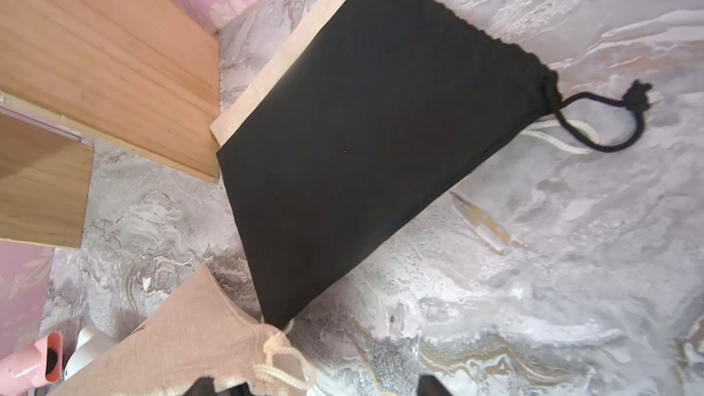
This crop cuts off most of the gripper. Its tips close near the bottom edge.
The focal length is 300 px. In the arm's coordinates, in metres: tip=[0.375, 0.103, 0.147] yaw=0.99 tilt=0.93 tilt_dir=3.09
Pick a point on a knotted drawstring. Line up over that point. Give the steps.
Knotted drawstring: at (636, 103)
Spot straight below the gripper: (425, 357)
Offset right in the image ≈ 0.126 m
Offset up in the image ≈ 0.127 m
Image right, in the arm's axes = (cos(yaw), sin(yaw)) = (cos(0.99), sin(0.99)) = (0.549, 0.836)
Image up, in the arm's axes = (-sin(yaw), cos(yaw)) = (-0.836, 0.549)
Move = offset right × image right + offset up × image up = 0.126 × (0.549, 0.836) + 0.127 × (-0.836, 0.549) = (-0.037, 0.175) m
New position = tip + move = (0.375, 0.103) + (-0.037, 0.175) = (0.338, 0.278) m
Length of the move = √((-0.037)² + 0.175²) = 0.179 m
Already lined up (within 0.02 m)? 0.179 ≥ 0.02, so no
